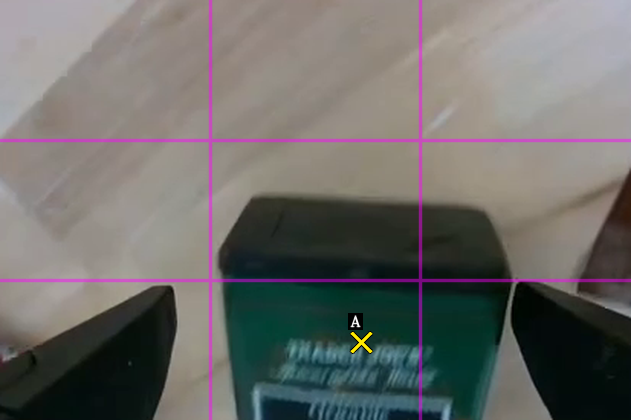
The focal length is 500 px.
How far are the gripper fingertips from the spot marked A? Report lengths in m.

0.010 m

